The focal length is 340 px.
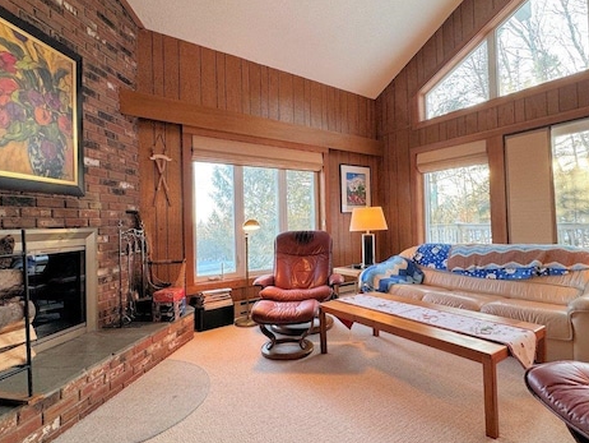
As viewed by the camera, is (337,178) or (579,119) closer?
(579,119)

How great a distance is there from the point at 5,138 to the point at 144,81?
1.69 metres

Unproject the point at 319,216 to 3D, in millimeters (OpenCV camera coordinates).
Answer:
(374, -73, 4902)

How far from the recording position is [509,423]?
181 centimetres

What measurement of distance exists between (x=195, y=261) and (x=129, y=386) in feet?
5.25

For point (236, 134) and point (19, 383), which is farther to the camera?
point (236, 134)

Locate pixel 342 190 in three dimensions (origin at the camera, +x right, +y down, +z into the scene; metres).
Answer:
(0.73, -0.45, 5.06)

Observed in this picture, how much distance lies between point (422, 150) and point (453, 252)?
172cm

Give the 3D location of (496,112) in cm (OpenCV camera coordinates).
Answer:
(243, -130, 399)

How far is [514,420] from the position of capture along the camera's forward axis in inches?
72.0

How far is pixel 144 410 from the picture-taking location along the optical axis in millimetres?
2110

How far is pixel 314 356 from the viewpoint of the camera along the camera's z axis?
2831 mm

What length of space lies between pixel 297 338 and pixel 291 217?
194 cm

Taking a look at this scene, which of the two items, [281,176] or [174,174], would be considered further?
[281,176]

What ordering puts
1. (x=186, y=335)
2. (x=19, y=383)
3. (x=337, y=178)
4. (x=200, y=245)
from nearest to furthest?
(x=19, y=383) → (x=186, y=335) → (x=200, y=245) → (x=337, y=178)

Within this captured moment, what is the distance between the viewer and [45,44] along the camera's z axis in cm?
244

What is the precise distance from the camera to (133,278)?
3.31 metres

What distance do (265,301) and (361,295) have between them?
898 mm

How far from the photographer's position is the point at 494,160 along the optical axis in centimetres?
399

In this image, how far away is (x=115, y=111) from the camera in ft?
10.6

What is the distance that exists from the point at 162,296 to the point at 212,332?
750mm

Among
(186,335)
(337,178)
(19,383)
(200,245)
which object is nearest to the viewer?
(19,383)

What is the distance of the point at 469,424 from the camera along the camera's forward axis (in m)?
1.81
